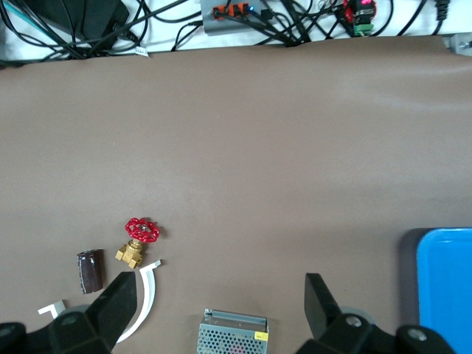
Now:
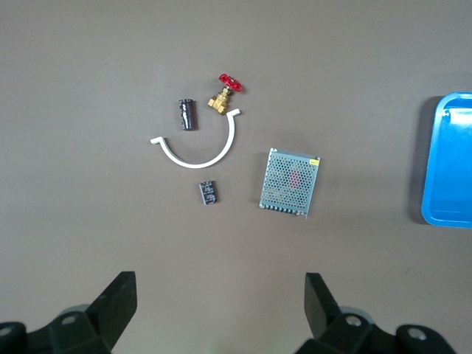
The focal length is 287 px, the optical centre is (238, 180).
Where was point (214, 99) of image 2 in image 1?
[123, 251]
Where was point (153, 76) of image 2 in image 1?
[49, 220]
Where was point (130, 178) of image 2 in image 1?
out of view
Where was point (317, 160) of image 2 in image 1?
[265, 332]
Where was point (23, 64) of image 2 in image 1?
out of view
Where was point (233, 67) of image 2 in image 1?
[149, 205]
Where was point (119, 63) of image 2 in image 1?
[5, 206]
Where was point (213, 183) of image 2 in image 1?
out of view
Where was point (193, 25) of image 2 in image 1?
[98, 155]
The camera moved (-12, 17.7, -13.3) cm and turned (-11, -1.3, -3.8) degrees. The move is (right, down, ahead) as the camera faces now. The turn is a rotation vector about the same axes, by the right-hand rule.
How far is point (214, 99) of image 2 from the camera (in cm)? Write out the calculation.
Same point in image 1: (123, 251)
Lens distortion: small
Without the rotation = (123, 251) rotated by (11, 1.3, 3.8) degrees = (131, 187)
Shift in y = 187 - 99 = 88 px
Pixels from centre = 187 - 180 = 7 px
Depth = (focal length · move down - pixels from centre · move ahead) / shift = (287 · 17.7 - 7 · (-13.3)) / 88 = (5079.9 - (-93.1)) / 88 = 5173 / 88 = 58.8 cm
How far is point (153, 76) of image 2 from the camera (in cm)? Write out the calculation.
Same point in image 1: (49, 220)
Lens distortion: small
Without the rotation = (49, 220) rotated by (11, 1.3, 3.8) degrees = (59, 152)
Shift in x = 59 - 153 = -94 px
Pixels from centre = 59 - 238 = -179 px
Depth = (focal length · move right - pixels from centre · move ahead) / shift = (287 · (-12) - (-179) · (-13.3)) / (-94) = (-3444 - 2380.7) / (-94) = -5824.7 / (-94) = 62.0 cm
